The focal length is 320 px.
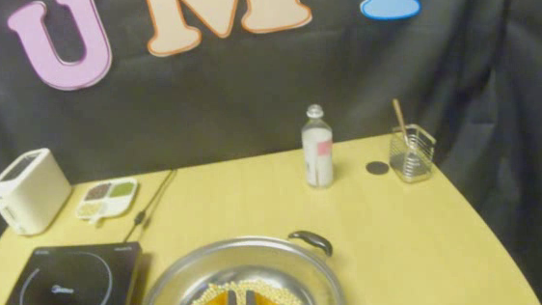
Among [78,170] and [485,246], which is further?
[78,170]

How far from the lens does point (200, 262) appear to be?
444 mm

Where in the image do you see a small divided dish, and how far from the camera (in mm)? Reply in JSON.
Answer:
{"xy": [106, 197], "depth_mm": 701}

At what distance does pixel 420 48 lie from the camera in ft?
2.264

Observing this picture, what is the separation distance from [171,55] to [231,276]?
0.535 m

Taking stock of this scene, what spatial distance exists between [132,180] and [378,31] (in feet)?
2.497

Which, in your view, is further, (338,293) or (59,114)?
(59,114)

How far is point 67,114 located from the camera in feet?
2.196

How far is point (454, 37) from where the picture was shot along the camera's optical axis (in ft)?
2.204

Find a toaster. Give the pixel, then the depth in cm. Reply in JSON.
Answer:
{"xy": [28, 191], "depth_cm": 57.4}

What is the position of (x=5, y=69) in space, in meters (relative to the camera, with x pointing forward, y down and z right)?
(0.569, -0.268, -0.696)

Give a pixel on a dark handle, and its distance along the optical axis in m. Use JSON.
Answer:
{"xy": [311, 239], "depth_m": 0.496}

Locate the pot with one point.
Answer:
(242, 288)

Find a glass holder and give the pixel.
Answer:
[411, 152]

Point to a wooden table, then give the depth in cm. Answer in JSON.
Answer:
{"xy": [435, 263], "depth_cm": 43.2}

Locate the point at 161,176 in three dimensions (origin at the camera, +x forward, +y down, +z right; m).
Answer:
(0.790, 0.071, -0.292)

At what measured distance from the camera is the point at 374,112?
776mm

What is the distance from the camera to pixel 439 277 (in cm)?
40.6

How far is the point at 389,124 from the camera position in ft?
2.623

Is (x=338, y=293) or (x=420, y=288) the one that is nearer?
(x=338, y=293)

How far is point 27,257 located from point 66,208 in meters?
0.204

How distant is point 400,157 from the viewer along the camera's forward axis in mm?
647

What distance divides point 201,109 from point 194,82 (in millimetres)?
78
